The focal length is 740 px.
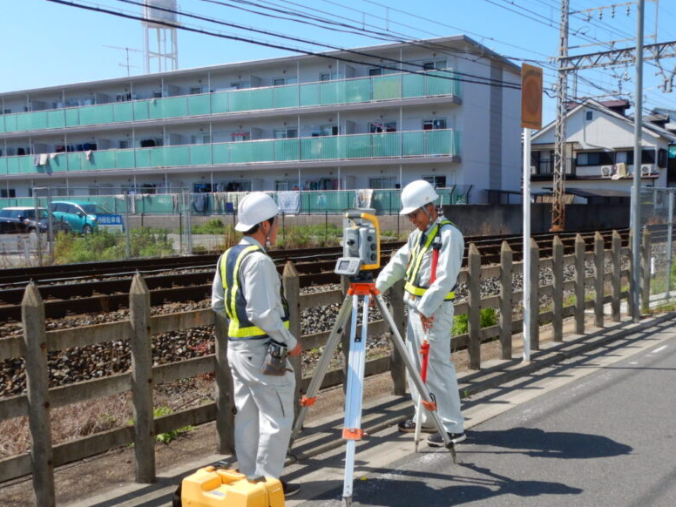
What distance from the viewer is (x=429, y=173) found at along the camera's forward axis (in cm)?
3756

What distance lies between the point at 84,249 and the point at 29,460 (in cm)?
1950

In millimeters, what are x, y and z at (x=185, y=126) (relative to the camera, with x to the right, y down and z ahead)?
(-9069, -7509, 44446)

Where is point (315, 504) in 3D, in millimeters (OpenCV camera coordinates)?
(-147, 1657, 4793)

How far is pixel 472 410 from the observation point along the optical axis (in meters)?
6.97

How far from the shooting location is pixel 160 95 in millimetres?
46386

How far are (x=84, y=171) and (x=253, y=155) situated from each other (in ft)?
38.8

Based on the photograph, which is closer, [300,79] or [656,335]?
[656,335]

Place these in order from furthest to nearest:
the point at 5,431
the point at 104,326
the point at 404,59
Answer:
1. the point at 404,59
2. the point at 5,431
3. the point at 104,326

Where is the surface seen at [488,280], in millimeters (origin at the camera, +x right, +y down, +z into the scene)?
(3516, 642, 17133)

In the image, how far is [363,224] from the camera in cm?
511

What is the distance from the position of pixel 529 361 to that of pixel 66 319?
21.8 feet

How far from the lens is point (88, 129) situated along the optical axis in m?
45.8

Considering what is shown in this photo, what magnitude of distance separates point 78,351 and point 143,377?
4.89m

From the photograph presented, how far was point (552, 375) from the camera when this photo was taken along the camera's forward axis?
8433 millimetres

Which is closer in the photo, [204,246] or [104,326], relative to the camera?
[104,326]

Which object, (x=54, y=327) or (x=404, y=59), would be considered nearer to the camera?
(x=54, y=327)

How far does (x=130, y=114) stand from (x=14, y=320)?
35.2m

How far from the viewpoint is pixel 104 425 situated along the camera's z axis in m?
6.75

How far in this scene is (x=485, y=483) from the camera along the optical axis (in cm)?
510

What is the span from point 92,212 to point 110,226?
10.6m

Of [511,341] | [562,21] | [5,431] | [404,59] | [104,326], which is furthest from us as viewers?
[404,59]

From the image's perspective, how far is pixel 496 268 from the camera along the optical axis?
29.8 feet
